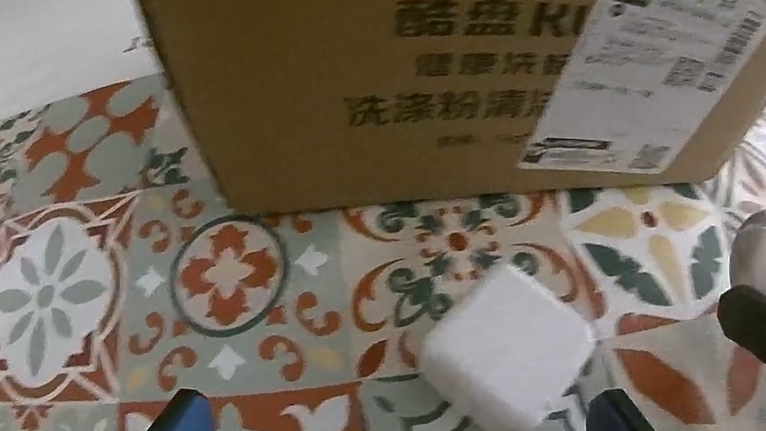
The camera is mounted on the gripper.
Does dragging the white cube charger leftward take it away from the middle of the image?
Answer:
No
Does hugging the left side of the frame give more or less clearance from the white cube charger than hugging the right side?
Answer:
More
